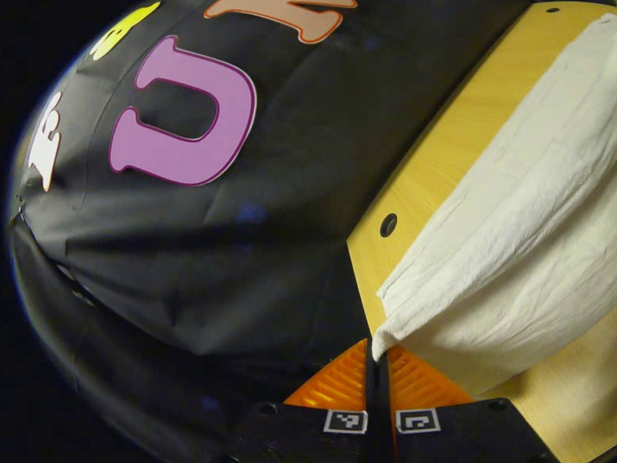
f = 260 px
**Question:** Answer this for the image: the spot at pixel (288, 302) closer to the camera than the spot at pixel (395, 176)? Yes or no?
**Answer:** No

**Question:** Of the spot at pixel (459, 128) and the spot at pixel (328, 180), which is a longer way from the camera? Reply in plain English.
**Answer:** The spot at pixel (328, 180).

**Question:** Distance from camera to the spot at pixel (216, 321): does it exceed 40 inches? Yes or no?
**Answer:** No

